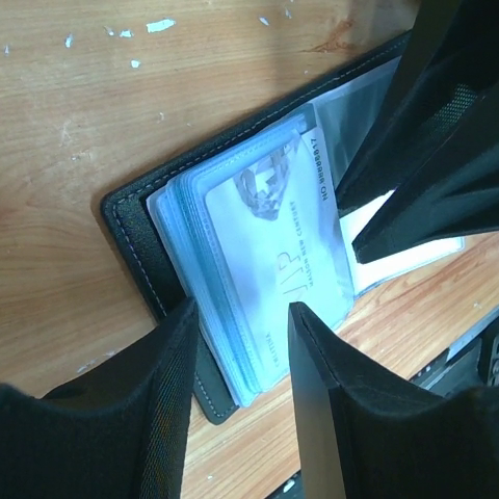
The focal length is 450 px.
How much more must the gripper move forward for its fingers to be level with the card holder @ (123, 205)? Approx. 10 millimeters.
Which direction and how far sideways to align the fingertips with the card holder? Close to 35 millimeters left.
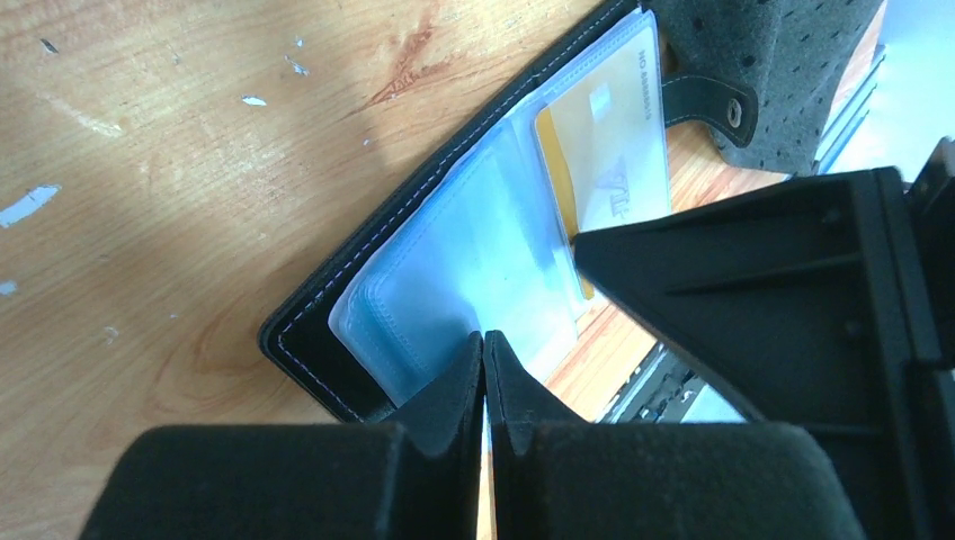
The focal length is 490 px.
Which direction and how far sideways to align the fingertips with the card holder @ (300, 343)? Close to 39 millimeters left.
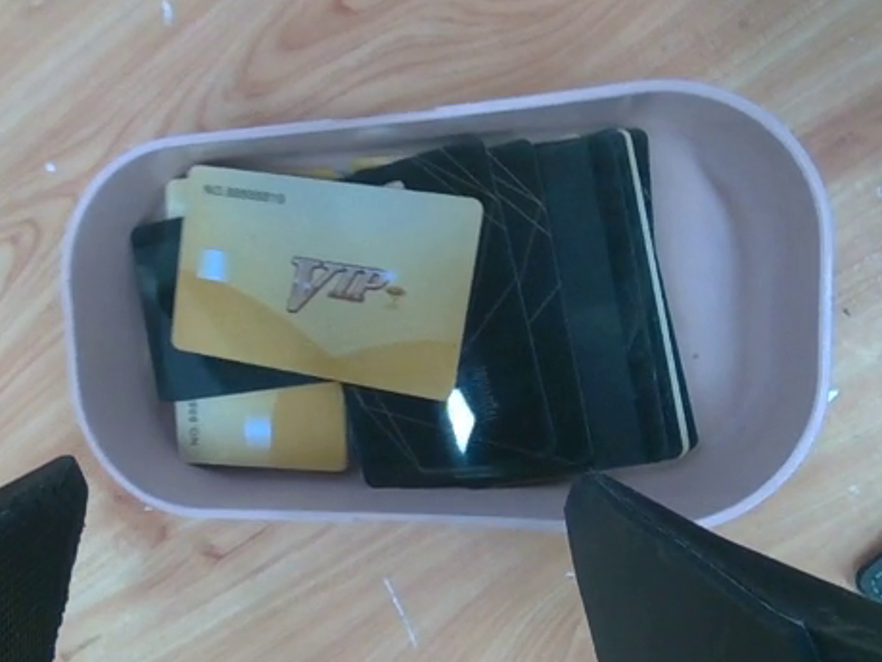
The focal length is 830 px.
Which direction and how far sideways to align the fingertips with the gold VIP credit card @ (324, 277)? Close to 3 millimeters left.
